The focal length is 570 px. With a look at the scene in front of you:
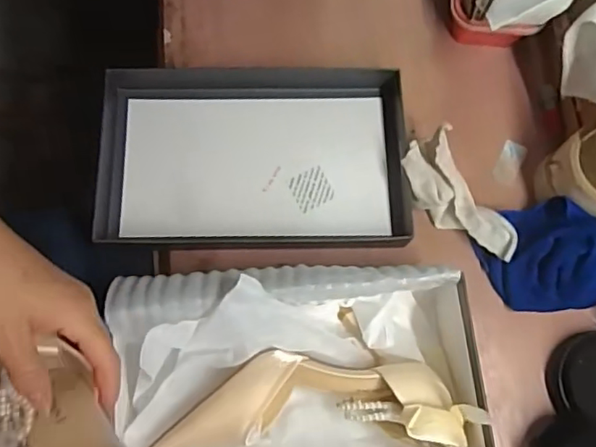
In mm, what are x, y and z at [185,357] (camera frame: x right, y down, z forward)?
(-95, 113, 483)

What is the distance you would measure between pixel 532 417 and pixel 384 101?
34.4 cm

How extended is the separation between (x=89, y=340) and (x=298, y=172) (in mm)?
291

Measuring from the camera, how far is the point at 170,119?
61.0 cm

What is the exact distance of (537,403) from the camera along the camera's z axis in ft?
1.779

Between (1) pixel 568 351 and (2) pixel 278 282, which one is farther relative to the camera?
(1) pixel 568 351

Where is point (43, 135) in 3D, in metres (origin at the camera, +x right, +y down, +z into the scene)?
(-0.575, -0.200, 1.286)

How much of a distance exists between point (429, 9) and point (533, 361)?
41.5cm

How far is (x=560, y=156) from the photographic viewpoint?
21.65 inches

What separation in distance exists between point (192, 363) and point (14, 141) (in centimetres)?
102.1

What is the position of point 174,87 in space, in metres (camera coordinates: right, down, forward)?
(-0.130, -0.144, 0.602)

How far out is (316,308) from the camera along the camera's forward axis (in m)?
0.526

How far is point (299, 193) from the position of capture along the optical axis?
23.20 inches

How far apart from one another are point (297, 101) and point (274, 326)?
26.7 centimetres

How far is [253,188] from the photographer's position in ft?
1.928

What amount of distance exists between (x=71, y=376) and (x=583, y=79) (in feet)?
1.676

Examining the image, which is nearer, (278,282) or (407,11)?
(278,282)

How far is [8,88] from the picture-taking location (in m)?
1.349

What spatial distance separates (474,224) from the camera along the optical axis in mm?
561

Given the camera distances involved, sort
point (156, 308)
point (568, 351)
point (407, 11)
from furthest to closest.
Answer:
point (407, 11) → point (568, 351) → point (156, 308)

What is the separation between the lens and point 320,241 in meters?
0.568

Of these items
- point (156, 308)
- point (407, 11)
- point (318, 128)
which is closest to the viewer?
point (156, 308)

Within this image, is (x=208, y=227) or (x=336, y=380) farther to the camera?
(x=208, y=227)
